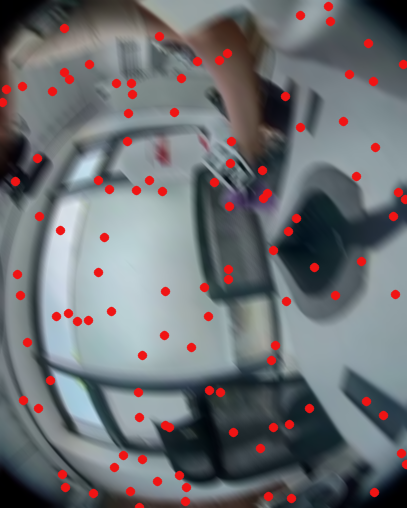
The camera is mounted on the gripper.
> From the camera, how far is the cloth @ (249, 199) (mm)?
367 mm
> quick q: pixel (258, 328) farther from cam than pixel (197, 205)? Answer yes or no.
yes
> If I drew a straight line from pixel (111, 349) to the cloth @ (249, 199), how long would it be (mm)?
1299 mm
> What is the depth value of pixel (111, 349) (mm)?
735 mm
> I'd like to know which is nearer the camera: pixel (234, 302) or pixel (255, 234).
pixel (255, 234)
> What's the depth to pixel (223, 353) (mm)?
846 mm
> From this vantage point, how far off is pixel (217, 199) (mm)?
428 mm
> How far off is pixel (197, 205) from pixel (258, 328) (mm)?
1013 mm
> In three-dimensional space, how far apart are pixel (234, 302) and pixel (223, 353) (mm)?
408 mm
